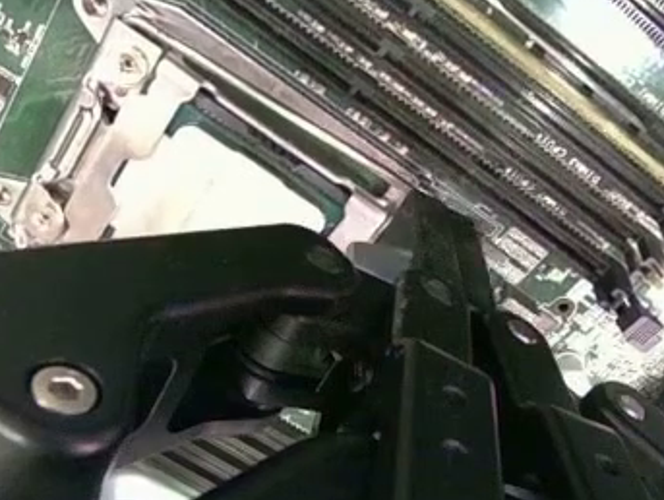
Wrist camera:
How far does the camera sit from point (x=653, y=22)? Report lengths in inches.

Roughly 5.7 in from the viewpoint.

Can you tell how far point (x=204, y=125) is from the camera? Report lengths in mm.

Looks like 171 mm.

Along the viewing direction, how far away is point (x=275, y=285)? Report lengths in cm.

It's 10.2 cm away.

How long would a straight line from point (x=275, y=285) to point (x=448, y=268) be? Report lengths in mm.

roughly 41 mm

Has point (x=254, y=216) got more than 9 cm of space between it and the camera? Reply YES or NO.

YES

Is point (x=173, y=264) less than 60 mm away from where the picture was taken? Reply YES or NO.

NO

